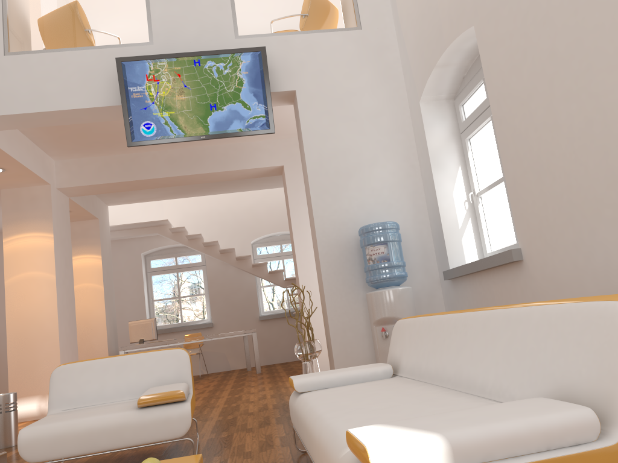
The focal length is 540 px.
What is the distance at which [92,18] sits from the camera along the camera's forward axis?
17.3 ft

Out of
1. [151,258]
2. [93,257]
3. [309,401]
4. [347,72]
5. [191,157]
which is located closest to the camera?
[309,401]

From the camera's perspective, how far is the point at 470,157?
4.92m

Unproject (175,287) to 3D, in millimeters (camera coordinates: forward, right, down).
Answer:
(13184, -3278, 1390)

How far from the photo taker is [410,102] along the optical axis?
5.36 metres

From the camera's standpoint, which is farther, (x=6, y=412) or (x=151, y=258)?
(x=151, y=258)

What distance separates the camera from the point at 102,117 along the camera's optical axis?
17.6 feet

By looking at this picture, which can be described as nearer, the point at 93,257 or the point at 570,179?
the point at 570,179

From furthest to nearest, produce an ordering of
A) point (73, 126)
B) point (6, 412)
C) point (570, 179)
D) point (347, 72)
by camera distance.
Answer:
point (73, 126)
point (347, 72)
point (6, 412)
point (570, 179)

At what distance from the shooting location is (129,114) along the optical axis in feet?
16.3

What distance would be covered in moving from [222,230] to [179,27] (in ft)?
21.2

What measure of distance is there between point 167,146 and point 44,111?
8.11 feet

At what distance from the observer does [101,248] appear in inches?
365

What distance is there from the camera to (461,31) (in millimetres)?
4017

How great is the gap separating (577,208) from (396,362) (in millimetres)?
1280

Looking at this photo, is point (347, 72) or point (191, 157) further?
point (191, 157)

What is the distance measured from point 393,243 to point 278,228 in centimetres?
701

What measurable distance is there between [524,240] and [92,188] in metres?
6.09

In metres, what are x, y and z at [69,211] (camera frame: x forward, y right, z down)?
(7.78, -3.49, -0.29)

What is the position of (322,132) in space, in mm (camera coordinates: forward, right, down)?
(5267, 134, -977)

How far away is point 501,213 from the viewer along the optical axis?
4966 millimetres

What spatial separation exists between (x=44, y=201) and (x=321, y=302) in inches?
167

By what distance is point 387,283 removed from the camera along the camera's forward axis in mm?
4637
